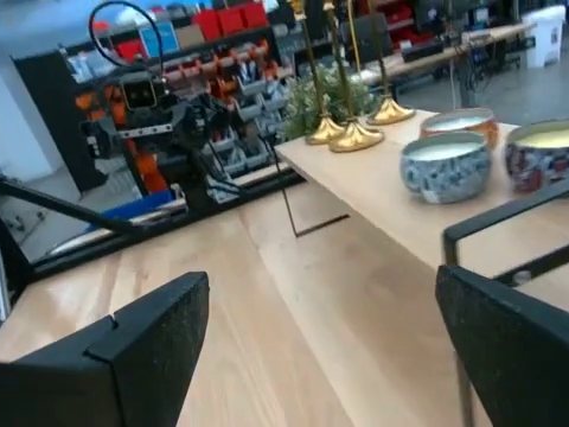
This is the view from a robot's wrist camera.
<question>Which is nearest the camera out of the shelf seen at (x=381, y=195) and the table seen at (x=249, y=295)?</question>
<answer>The shelf</answer>
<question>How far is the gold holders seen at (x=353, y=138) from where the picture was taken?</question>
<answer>445 mm</answer>
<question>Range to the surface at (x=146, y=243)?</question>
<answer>752 mm</answer>
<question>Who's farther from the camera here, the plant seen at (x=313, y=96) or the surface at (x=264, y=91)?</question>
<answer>The surface at (x=264, y=91)</answer>
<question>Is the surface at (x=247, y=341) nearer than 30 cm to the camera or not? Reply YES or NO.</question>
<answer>NO</answer>
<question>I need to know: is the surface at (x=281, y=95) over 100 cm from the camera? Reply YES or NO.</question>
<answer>YES</answer>
